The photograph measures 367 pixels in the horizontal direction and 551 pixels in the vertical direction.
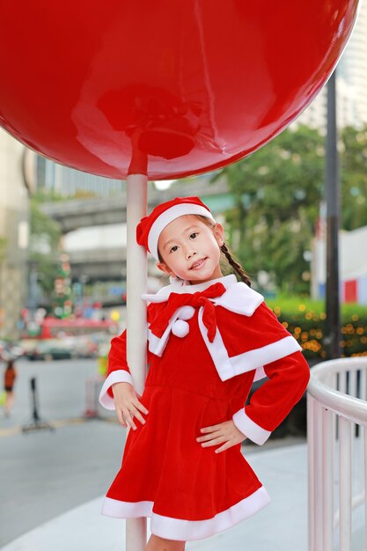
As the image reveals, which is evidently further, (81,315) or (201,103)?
(81,315)

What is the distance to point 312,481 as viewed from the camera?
203 centimetres

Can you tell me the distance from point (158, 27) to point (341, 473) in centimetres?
123

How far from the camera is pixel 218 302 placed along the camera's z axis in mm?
1680

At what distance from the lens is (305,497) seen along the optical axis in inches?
134

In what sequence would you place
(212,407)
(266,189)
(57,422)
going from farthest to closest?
(266,189) → (57,422) → (212,407)

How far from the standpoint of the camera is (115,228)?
3688cm

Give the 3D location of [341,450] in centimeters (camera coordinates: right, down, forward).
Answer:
(43, 48, 167)

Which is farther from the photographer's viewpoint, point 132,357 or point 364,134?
point 364,134

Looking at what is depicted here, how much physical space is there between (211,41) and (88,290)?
42.0m

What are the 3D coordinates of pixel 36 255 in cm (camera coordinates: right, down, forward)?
(-741, -100, 3086)

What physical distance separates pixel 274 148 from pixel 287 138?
16.6 inches

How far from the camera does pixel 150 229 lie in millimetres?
1741

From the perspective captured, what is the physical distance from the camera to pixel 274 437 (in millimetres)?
5781

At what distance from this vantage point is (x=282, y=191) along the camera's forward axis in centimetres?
1441

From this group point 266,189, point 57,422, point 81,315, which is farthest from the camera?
point 81,315

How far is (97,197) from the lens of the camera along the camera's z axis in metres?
32.8

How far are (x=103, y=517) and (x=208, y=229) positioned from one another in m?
1.88

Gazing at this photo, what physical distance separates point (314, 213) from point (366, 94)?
8.47m

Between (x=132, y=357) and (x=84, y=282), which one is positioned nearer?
(x=132, y=357)

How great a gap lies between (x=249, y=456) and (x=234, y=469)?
2.73 meters

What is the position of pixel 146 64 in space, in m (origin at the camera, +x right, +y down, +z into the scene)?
(-0.09, -0.50, 1.46)

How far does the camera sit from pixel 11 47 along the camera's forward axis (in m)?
1.48
